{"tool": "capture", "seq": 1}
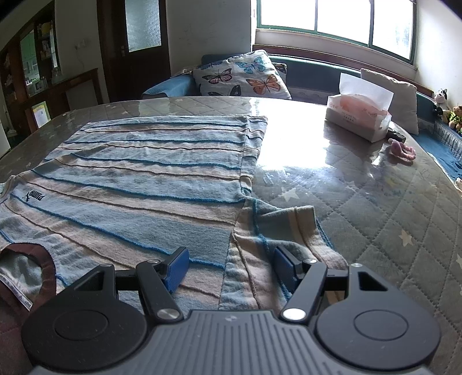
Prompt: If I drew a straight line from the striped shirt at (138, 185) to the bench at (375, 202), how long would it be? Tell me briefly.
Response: Somewhere around 29.0 centimetres.

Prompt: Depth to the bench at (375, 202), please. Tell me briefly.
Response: I'd say 21.7 centimetres.

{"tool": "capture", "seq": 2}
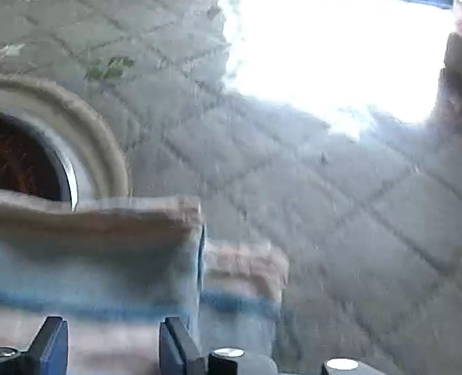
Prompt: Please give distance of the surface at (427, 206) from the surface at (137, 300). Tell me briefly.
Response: That's roughly 15.7 centimetres.

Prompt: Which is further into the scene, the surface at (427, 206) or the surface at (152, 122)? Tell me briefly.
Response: The surface at (152, 122) is deeper.

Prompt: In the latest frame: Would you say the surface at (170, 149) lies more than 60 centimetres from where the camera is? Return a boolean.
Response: false

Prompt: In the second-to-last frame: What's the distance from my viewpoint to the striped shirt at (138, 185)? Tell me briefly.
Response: Maybe 24.7 centimetres.

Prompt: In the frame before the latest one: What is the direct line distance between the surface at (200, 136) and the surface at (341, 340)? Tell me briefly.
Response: It comes to 33.7 centimetres.

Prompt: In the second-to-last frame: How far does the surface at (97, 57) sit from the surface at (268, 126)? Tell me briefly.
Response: Straight line: 254.9 centimetres.

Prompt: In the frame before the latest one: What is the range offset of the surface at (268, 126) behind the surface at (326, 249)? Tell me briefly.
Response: Estimated 21.2 centimetres.

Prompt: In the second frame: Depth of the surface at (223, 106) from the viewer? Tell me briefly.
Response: Roughly 31.6 centimetres from the viewpoint.

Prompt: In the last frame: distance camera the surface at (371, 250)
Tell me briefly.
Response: Close to 23.7 centimetres.

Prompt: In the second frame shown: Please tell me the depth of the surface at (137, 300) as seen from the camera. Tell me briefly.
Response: Depth: 19.5 centimetres.

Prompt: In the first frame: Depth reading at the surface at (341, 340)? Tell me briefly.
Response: Approximately 4.1 centimetres.

